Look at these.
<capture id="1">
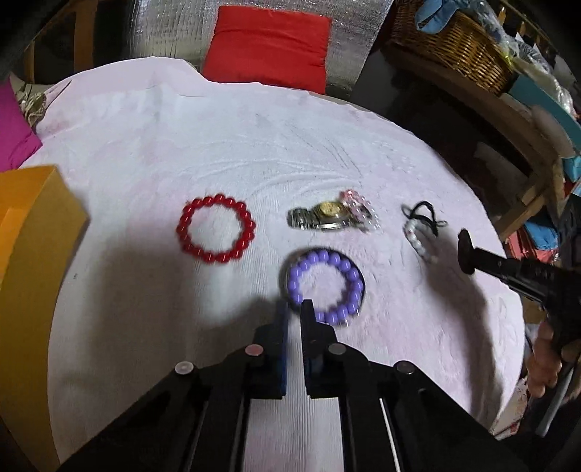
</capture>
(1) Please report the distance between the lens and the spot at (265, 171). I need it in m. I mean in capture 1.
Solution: Estimated at 0.213 m.
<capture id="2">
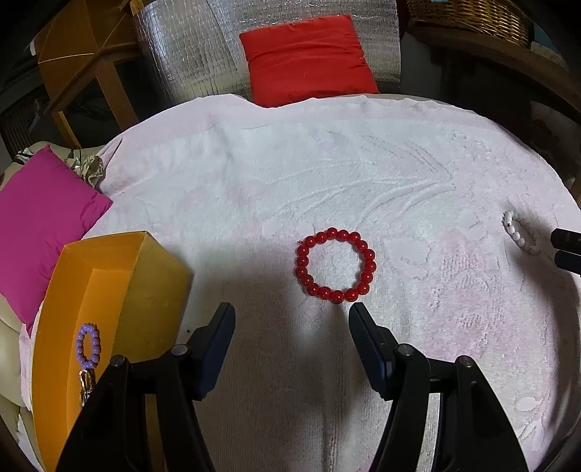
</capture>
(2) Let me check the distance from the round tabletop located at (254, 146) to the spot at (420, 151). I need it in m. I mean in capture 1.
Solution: My estimate is 0.385 m.
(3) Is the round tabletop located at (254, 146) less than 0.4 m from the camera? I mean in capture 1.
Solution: yes
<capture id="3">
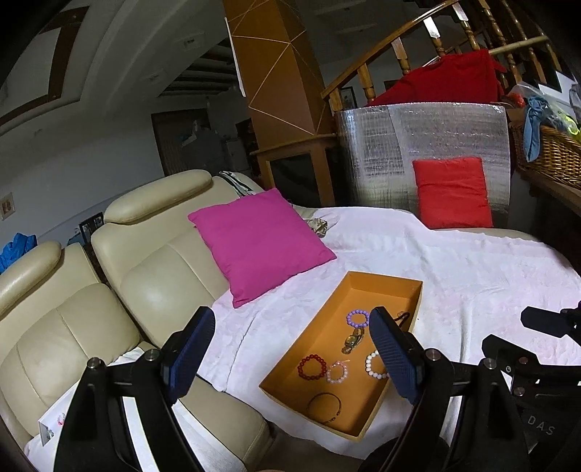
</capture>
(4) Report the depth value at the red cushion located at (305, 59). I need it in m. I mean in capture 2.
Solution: I'd estimate 0.510 m.
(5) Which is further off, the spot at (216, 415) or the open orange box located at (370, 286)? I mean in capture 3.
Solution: Probably the open orange box located at (370, 286).
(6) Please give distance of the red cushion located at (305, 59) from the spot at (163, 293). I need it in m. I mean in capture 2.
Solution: Estimated: 0.744 m.
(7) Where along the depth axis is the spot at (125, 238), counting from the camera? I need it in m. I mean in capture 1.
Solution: 0.141 m.
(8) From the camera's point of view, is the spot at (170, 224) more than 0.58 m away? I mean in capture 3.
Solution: yes
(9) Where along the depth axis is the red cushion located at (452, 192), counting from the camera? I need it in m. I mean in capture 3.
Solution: About 0.849 m from the camera.
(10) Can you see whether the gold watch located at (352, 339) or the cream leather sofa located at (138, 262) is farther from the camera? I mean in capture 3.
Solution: Probably the cream leather sofa.
